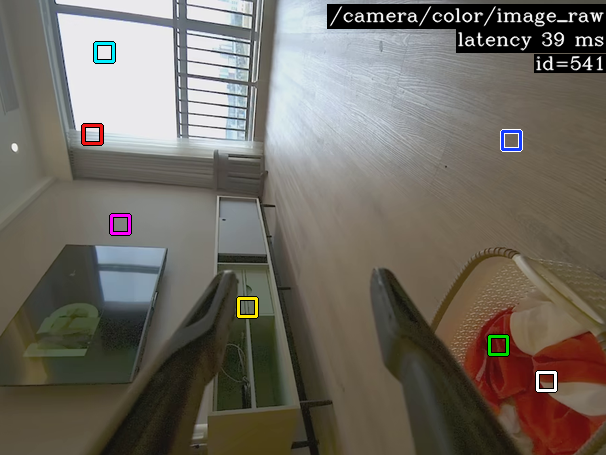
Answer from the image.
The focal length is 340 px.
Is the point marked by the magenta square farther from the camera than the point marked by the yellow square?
Yes
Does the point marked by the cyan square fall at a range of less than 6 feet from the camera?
No
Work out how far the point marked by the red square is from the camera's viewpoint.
12.8 feet or so.
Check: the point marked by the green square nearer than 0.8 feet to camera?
No
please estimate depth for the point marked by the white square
It's about 1.3 feet away.
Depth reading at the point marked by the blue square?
It's roughly 1.9 feet from the lens.
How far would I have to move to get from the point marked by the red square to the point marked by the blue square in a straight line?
Roughly 14.7 feet in a straight line.
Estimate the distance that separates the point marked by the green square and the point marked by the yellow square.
Roughly 4.9 feet in a straight line.
